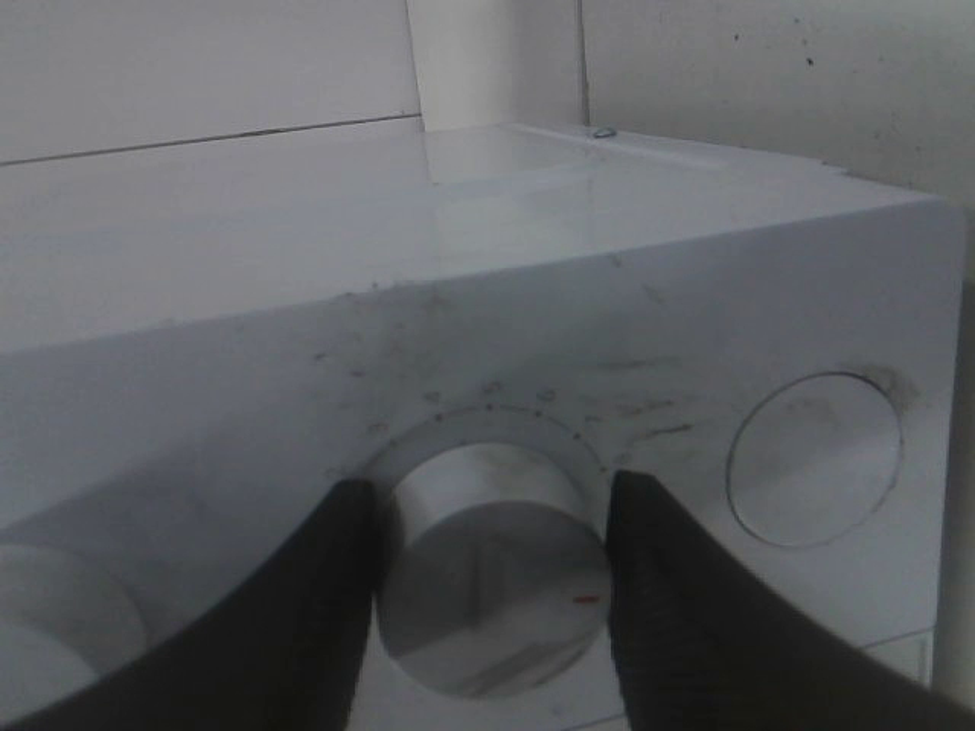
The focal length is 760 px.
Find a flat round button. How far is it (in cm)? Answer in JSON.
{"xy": [815, 459], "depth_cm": 14.1}
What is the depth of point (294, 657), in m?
0.07
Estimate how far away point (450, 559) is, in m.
0.11
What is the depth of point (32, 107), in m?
0.72
